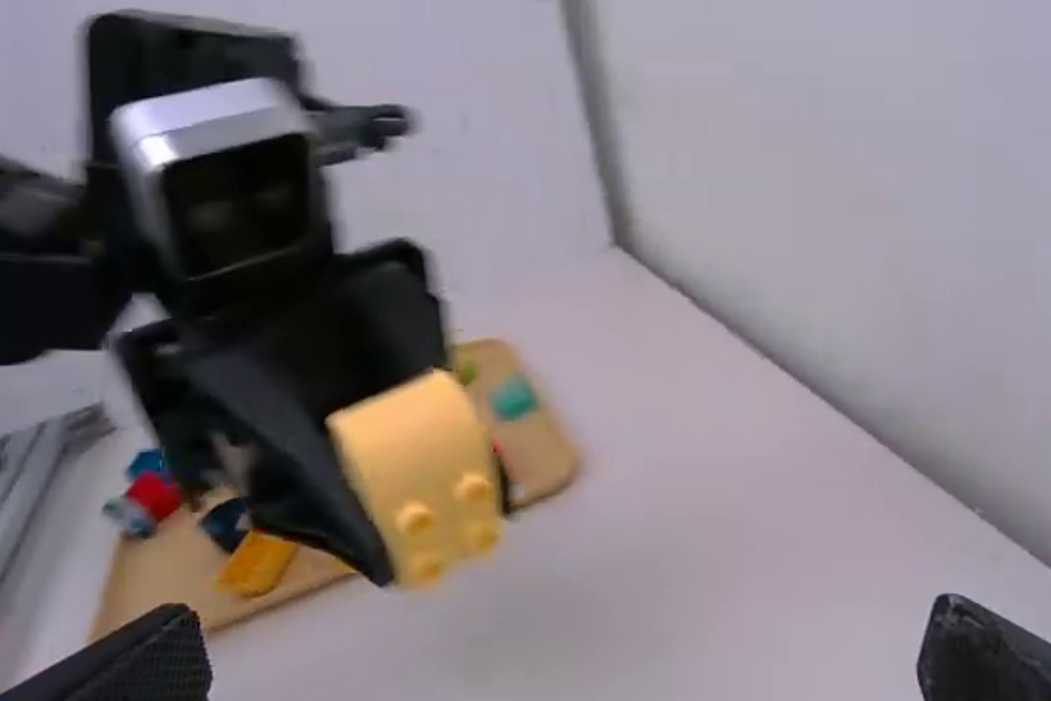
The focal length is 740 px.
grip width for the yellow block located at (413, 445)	0.034 m
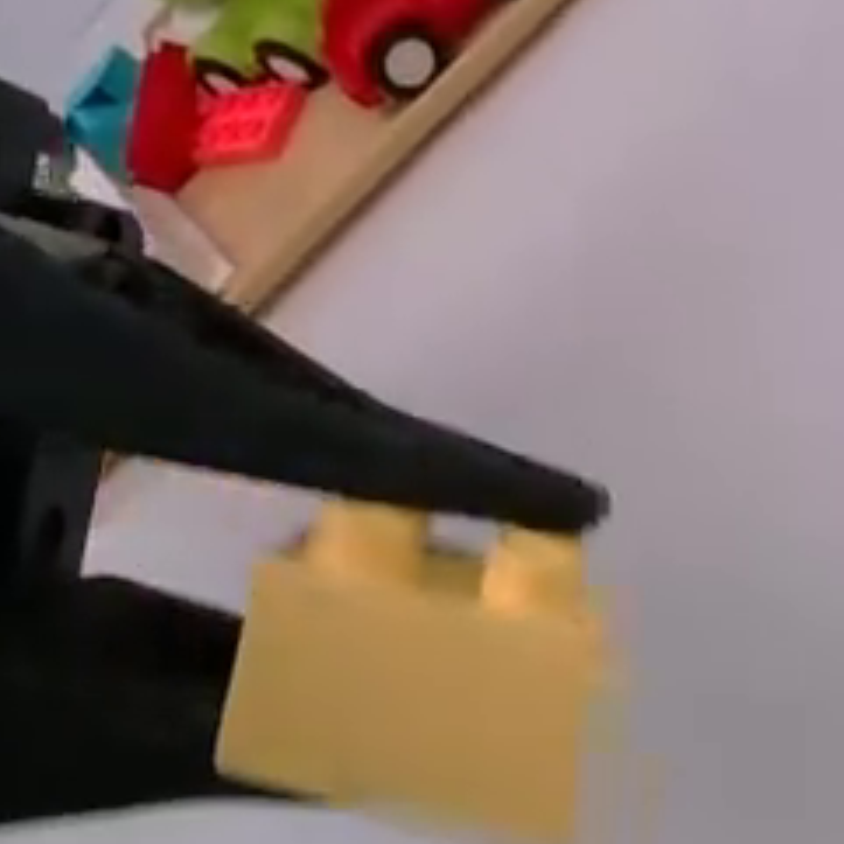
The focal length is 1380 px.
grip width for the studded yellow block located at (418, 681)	0.032 m
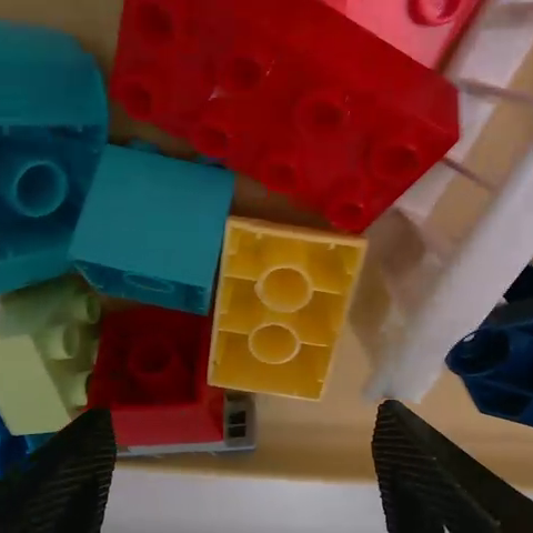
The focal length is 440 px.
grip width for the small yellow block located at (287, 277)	0.031 m
